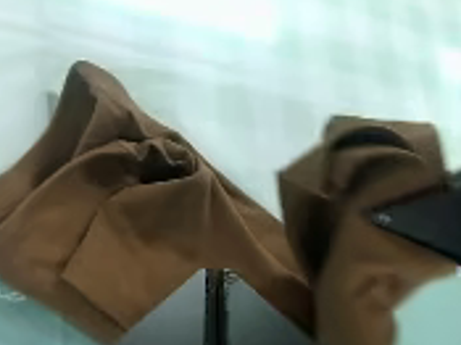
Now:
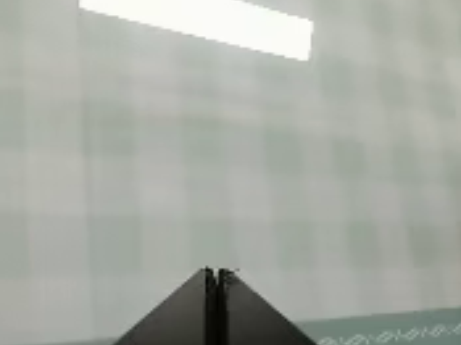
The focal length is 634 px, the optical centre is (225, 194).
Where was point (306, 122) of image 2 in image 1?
[260, 78]
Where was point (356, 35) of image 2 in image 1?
out of view
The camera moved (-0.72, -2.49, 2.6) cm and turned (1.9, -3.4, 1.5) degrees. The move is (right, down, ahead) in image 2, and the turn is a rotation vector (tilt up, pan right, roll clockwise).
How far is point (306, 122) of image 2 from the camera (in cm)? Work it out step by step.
Match in image 1: (260, 78)
Lens distortion: small
Without the rotation = (260, 78) rotated by (-1.9, 3.4, -1.5) degrees = (295, 98)
Shift in y = 98 - 122 = -24 px
Pixels from centre = 98 - 194 = -96 px
Depth = (focal length · move down - pixels from centre · move ahead) / shift = (634 · (-2.49) - (-96) · 2.6) / (-24) = (-1578.66 - (-249.6)) / (-24) = -1329.06 / (-24) = 55.4 cm
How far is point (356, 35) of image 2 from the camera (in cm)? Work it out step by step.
Match in image 1: out of view, so can't triangulate
Depth ≈ 62.0 cm
